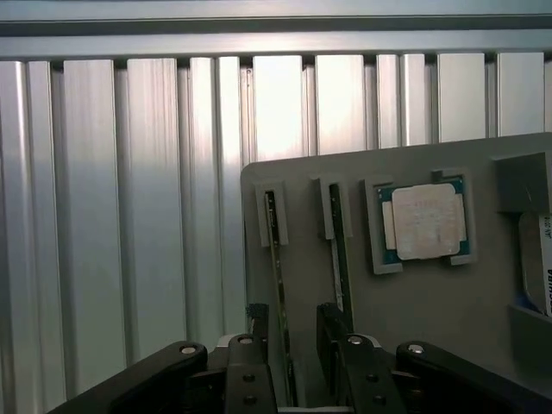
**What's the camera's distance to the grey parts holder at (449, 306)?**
0.211 meters.

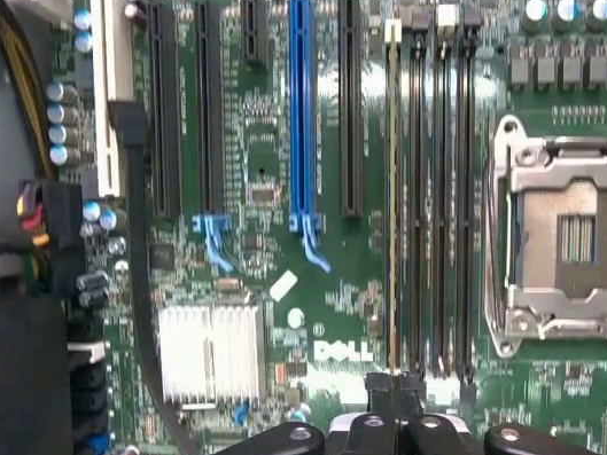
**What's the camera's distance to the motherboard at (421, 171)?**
0.194 meters.

